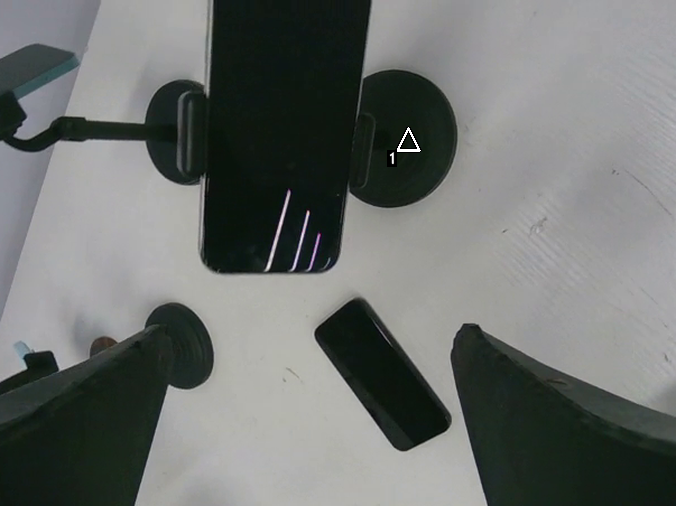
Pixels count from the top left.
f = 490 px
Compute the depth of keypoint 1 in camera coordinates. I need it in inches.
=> 15.4 inches
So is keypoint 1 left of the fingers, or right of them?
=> right
